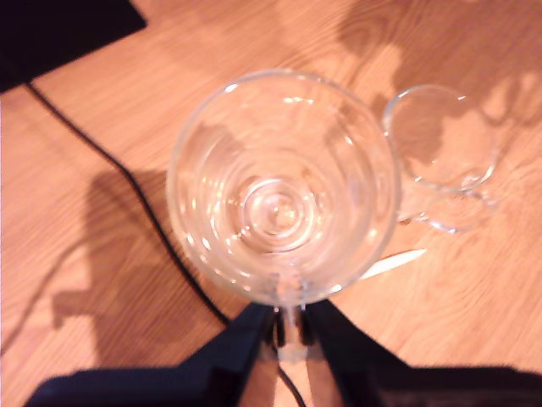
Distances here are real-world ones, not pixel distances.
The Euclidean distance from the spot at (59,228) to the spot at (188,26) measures 20 centimetres.
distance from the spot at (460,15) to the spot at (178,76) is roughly 30 centimetres
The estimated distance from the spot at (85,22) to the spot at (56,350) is 26 centimetres.
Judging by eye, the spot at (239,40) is 34 centimetres from the camera.
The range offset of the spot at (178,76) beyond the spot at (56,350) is 8 centimetres.
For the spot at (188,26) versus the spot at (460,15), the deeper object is the spot at (460,15).
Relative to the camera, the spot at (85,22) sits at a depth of 32 centimetres.
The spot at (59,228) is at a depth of 26 centimetres.
